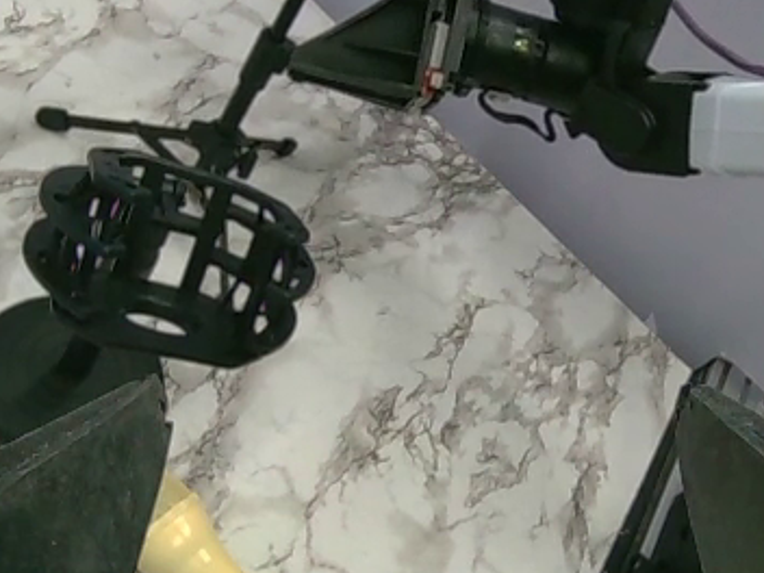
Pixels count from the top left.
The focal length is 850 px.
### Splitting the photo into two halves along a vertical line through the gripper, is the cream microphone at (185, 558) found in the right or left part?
Left.

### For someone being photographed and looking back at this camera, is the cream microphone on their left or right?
Right.

